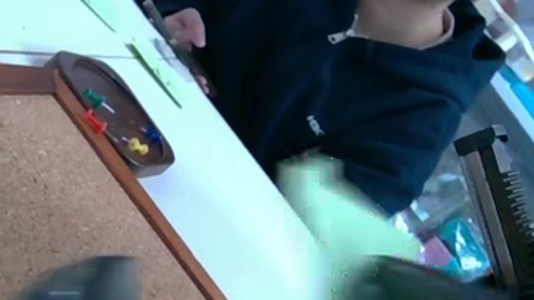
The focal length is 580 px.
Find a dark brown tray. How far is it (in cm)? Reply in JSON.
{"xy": [83, 74], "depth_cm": 37.8}
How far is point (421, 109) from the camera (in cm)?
81.4
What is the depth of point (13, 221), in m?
0.22
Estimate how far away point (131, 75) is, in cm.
50.6
